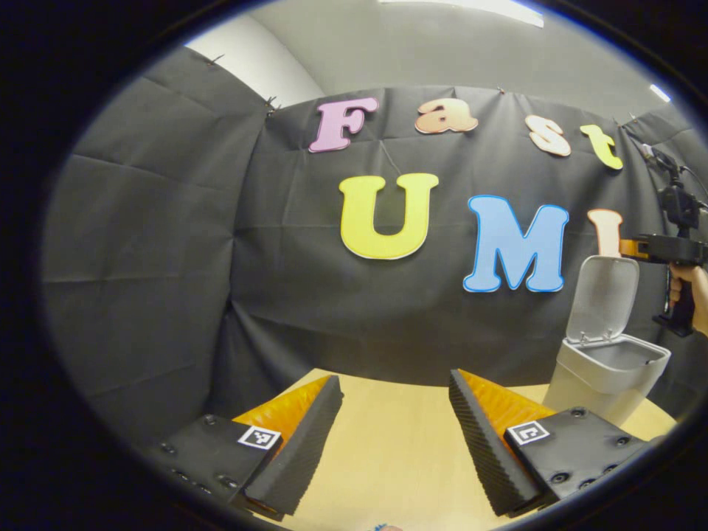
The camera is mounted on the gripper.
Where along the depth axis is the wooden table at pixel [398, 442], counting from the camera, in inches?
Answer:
16.1 in or so.
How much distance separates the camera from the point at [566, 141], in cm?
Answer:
Approximately 59.5 cm.
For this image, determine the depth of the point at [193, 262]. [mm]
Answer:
Looks like 840 mm.
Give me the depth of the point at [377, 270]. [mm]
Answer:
It's 795 mm away.
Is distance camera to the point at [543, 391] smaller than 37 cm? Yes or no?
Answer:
no
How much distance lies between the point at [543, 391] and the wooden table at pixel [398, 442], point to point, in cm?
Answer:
Somewhere around 54.6 cm.
